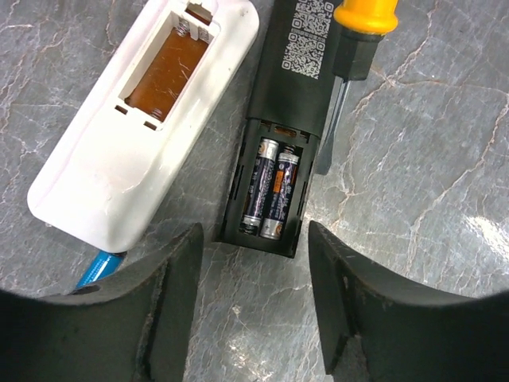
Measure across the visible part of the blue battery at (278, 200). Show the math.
Real span ≈ 4.5 cm
Endpoints: (270, 238), (292, 147)
Span in the image = √((292 − 270)² + (238 − 147)²) = 94 px
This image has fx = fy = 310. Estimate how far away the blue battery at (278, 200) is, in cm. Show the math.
Distance from the camera = focal length × real span / span in the image = 310 × 4.5 / 94 = 14.8 cm
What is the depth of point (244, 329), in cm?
15.4
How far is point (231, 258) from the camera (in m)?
0.155
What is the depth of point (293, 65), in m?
0.151
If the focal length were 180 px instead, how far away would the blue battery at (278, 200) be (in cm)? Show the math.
Distance from the camera = focal length × real span / span in the image = 180 × 4.5 / 94 = 8.6 cm
